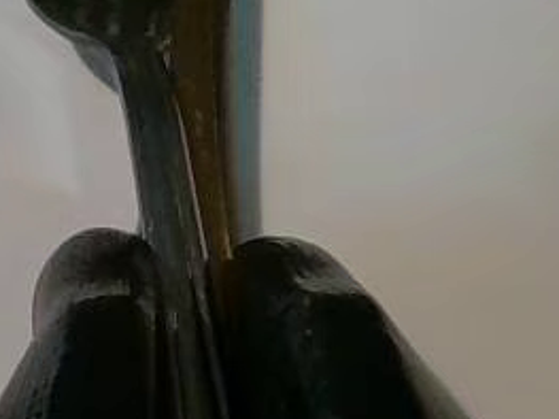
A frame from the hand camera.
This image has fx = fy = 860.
camera-nearest of point [358, 373] and point [358, 115]: Point [358, 373].
point [358, 115] → point [475, 228] length: 0.9 in.
point [300, 224] range from camera: 4.6 in.
point [98, 169] ↔ point [300, 224] distance: 1.1 in.
point [475, 228] distance from lens: 4.7 in.
point [56, 339]-point [143, 79] closer to camera: Point [56, 339].
point [98, 169] depth from viewpoint: 4.7 in.
